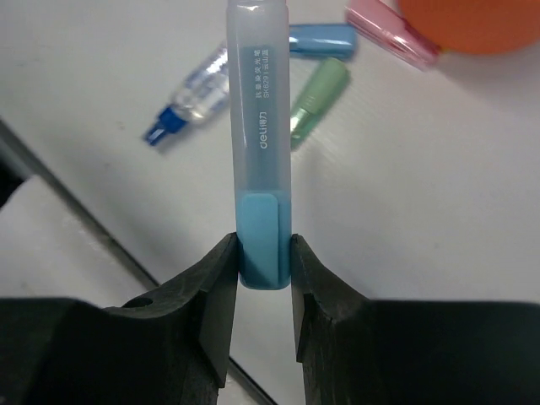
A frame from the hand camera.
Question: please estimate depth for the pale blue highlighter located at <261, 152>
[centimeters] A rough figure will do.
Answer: 13 centimeters

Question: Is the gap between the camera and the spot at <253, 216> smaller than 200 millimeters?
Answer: yes

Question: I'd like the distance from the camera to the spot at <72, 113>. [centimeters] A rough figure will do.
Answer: 33 centimeters

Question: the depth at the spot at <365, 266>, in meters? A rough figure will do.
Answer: 0.28 meters

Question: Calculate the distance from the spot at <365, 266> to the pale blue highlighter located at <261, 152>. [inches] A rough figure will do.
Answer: 7 inches

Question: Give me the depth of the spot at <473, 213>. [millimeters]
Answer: 266 millimeters

